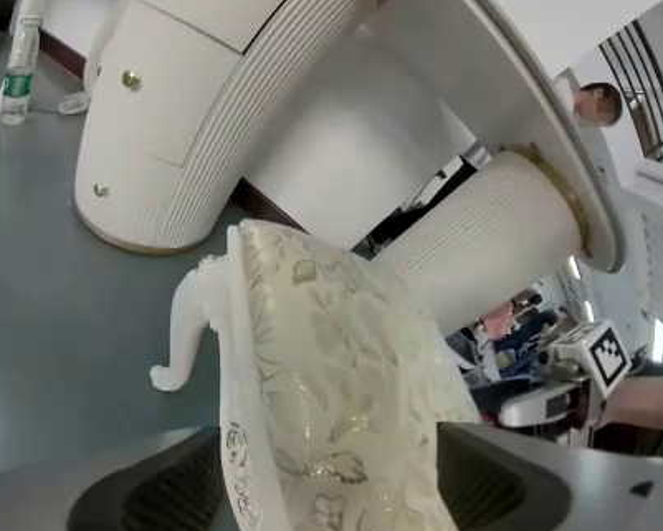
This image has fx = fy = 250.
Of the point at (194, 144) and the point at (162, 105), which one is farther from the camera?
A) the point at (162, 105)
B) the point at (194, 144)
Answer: B)
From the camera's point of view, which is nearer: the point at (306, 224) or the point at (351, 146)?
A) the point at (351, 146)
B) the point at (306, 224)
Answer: A)
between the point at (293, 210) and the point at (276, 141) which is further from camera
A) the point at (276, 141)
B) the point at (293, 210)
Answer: B)
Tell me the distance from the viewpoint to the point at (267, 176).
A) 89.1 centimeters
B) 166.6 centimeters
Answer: A)
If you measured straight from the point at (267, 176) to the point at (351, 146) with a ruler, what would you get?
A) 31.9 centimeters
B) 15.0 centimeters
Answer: A)
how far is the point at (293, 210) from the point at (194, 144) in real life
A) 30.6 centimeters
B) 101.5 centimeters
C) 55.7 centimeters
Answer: C)
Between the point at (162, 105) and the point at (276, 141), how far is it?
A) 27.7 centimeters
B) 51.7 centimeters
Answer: B)
